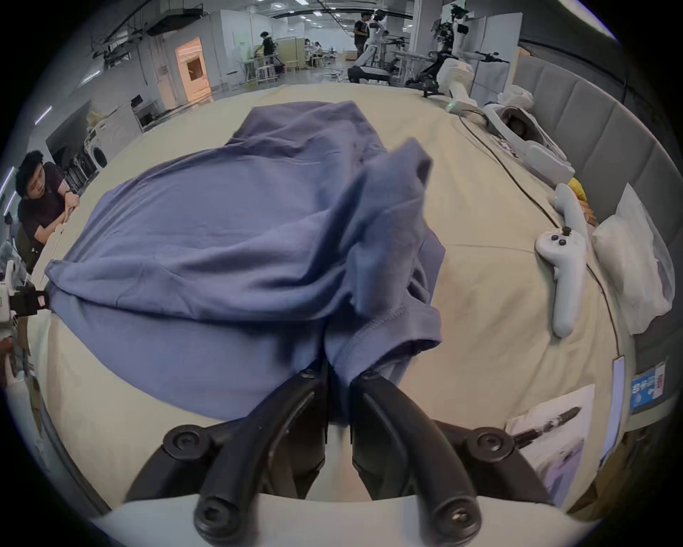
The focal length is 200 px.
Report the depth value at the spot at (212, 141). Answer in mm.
257
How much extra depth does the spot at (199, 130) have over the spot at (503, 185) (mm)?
108
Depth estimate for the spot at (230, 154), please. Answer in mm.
201
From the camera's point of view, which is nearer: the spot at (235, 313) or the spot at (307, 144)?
spot at (235, 313)
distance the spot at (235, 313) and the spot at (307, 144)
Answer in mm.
195
